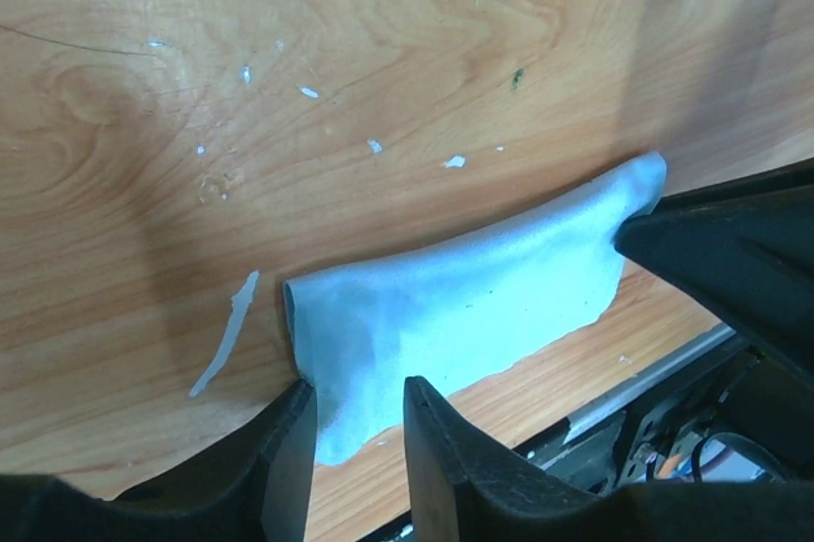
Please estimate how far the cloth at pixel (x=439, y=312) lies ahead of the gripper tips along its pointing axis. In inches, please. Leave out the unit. 1.0
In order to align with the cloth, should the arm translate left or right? right
